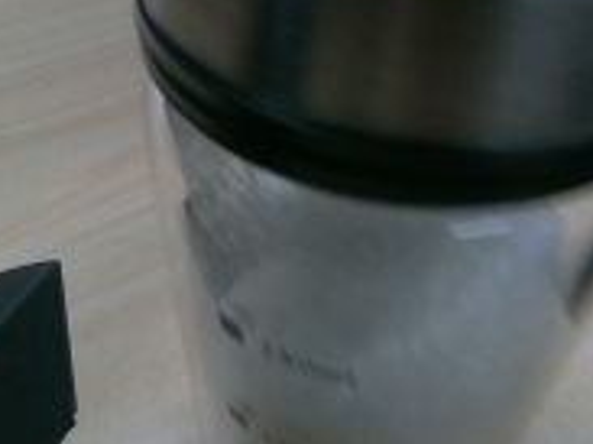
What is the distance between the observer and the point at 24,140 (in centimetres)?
19.8

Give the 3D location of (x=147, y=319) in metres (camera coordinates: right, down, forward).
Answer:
(-0.033, 0.022, 0.157)

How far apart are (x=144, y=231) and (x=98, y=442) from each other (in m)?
0.056

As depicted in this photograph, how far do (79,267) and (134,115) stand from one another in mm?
58

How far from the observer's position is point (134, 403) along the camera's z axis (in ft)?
0.467

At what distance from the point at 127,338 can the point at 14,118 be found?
0.088 metres

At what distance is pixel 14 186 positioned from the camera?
18.5 centimetres

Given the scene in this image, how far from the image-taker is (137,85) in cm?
21.6

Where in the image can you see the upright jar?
[406, 247]

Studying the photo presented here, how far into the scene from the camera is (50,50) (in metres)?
0.230

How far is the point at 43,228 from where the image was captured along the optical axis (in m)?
0.175

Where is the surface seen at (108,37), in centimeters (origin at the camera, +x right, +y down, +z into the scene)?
(-6.3, -6.1, 23.6)

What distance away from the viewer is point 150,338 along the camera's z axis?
0.502 feet

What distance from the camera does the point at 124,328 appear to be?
0.507 feet
